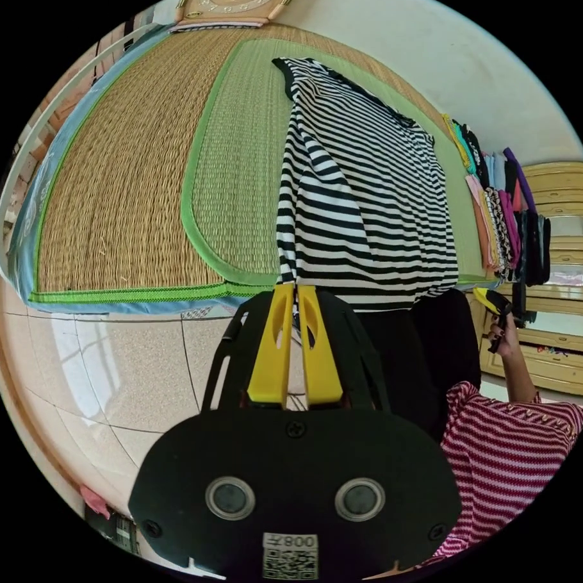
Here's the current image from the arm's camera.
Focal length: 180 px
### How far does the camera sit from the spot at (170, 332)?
Roughly 25 inches.

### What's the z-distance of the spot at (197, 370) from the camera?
Roughly 27 inches.

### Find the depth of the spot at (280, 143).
Roughly 8 inches.

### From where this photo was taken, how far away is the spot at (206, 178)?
Roughly 7 inches.

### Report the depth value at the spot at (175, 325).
Roughly 25 inches.

